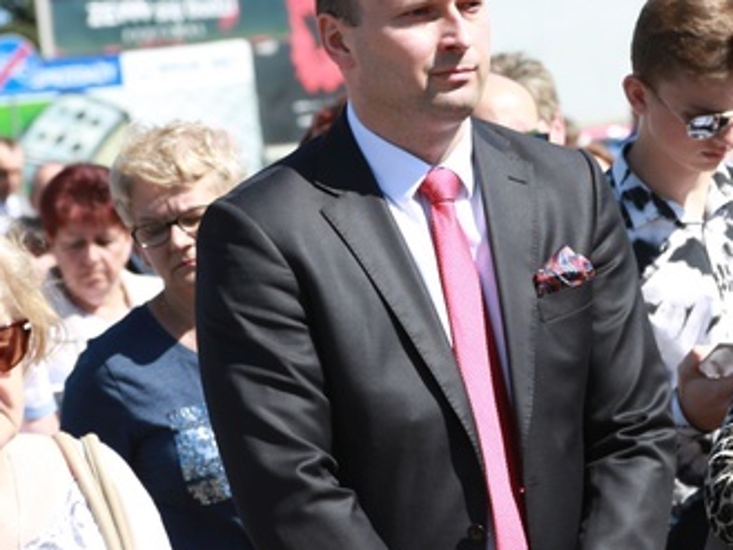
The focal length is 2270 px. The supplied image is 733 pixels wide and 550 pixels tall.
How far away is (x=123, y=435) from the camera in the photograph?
17.2ft

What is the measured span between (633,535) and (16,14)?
52.3 metres

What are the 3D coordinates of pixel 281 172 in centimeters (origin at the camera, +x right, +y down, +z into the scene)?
(-15, -18, 409)

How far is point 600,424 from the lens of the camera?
13.6ft

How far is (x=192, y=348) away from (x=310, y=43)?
56.7ft

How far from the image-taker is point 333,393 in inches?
155

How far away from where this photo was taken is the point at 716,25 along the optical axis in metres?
5.41

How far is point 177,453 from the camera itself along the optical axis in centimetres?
523

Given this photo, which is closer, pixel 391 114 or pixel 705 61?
pixel 391 114

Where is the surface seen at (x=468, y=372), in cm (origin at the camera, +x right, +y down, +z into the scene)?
(18, 17, 394)

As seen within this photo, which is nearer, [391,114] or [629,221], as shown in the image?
[391,114]

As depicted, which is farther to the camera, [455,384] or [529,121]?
[529,121]

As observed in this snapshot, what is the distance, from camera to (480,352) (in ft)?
13.0

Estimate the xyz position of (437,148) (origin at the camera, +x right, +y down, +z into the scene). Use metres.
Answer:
(0.13, -0.23, 4.09)

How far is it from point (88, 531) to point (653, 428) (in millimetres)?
1089

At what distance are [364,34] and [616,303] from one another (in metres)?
0.69

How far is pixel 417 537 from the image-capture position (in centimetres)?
391

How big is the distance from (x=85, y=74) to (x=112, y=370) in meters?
14.8

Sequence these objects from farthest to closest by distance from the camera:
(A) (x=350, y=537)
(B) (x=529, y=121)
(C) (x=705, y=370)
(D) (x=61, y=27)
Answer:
(D) (x=61, y=27)
(B) (x=529, y=121)
(C) (x=705, y=370)
(A) (x=350, y=537)

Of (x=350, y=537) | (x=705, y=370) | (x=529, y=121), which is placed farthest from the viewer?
(x=529, y=121)

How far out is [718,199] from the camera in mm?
5575

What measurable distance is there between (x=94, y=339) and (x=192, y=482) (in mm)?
470

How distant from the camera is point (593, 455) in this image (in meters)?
4.14
